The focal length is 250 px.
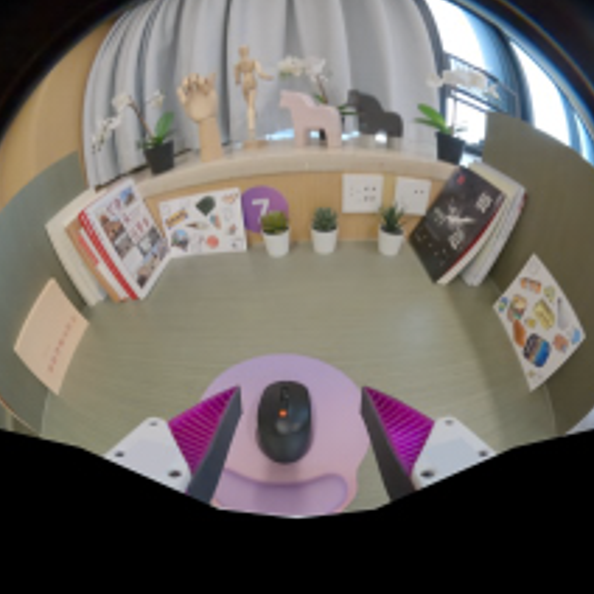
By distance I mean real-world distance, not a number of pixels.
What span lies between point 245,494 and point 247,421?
101 mm

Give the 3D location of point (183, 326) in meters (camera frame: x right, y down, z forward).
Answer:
(-0.206, 0.053, 0.410)

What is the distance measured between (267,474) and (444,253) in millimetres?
493

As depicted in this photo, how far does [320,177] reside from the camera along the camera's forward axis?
47.2 cm

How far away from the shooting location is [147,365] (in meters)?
0.349

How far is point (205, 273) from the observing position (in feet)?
1.709

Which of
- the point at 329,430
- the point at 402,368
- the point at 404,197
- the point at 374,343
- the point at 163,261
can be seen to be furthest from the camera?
the point at 163,261

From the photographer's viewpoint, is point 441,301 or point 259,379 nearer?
point 259,379

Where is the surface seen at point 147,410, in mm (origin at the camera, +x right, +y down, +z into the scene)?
(-226, 172, 288)

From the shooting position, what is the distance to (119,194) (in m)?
0.399

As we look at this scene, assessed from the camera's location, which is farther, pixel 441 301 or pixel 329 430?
pixel 441 301

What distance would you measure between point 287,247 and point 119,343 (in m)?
0.415

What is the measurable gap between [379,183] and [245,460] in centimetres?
55.2

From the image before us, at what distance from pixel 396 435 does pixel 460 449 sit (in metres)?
0.034

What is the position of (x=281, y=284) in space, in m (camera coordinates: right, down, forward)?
(-0.030, -0.025, 0.475)

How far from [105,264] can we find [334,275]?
1.624ft

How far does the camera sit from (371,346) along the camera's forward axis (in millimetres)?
359

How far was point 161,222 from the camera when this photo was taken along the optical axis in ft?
1.745

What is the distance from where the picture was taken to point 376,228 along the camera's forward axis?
21.53 inches

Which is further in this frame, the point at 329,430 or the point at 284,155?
the point at 284,155

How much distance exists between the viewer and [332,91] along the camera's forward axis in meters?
0.568

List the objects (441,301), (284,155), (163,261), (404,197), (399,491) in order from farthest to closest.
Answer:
(163,261), (404,197), (284,155), (441,301), (399,491)

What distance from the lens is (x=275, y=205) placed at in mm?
518
